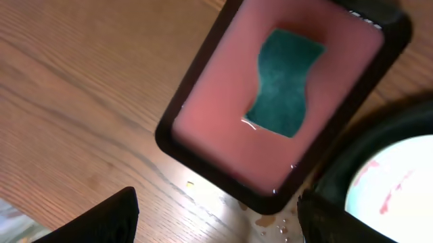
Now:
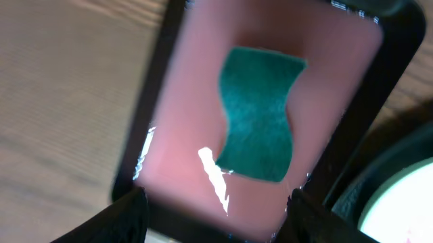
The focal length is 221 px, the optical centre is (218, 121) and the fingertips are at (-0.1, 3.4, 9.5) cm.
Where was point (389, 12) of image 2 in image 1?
[389, 22]
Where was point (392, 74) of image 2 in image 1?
[383, 68]
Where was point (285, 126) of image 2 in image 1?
[302, 95]
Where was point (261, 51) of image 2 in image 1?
[295, 35]
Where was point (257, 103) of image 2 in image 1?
[285, 73]
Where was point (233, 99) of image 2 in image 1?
[267, 67]
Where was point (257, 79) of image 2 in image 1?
[288, 55]
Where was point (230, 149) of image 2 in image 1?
[258, 105]
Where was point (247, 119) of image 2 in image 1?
[276, 84]
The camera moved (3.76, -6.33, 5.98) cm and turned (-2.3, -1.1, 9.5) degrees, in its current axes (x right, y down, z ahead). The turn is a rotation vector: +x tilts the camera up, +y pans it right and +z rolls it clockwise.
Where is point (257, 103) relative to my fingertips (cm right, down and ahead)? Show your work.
Match in image 1: (285, 73)
Lens distortion: small
With the camera's turn undone = (285, 73) rotated by (2.3, 1.1, -9.5) degrees = (281, 52)
Parallax in y = 52 - 103 = -51 px
Pixels from centre = 52 - 121 = -69 px
Depth = (focal length × move down - pixels from centre × move ahead) / parallax = (221 × (-6.33) - (-69) × 5.98) / (-51) = (-1398.93 - (-412.62)) / (-51) = -986.31 / (-51) = 19.3 cm
Right of the camera = (x - centre x) × depth / focal length = (257 - 218) × 19.3 / 221 = 3.4 cm
Down from the camera = (y - centre y) × depth / focal length = (103 - 121) × 19.3 / 221 = -1.6 cm
Offset = (right, down, depth) - fingertips = (3.4, -1.6, 19.3) - (-0.1, 3.4, 9.5) = (3.5, -5.0, 9.8) cm
Between the fingers? no
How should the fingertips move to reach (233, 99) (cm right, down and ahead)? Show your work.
Match in image 1: (267, 67)
Lens distortion: small
With the camera's turn undone = (267, 67) rotated by (2.3, 1.1, -9.5) degrees = (262, 49)
Parallax in y = 49 - 99 = -50 px
Pixels from centre = 49 - 121 = -72 px
Depth = (focal length × move down - pixels from centre × move ahead) / parallax = (221 × (-6.33) - (-72) × 5.98) / (-50) = (-1398.93 - (-430.56)) / (-50) = -968.37 / (-50) = 19.4 cm
Right of the camera = (x - centre x) × depth / focal length = (233 - 218) × 19.4 / 221 = 1.3 cm
Down from the camera = (y - centre y) × depth / focal length = (99 - 121) × 19.4 / 221 = -1.9 cm
Offset = (right, down, depth) - fingertips = (1.3, -1.9, 19.4) - (-0.1, 3.4, 9.5) = (1.4, -5.3, 9.9) cm
Between the fingers? no
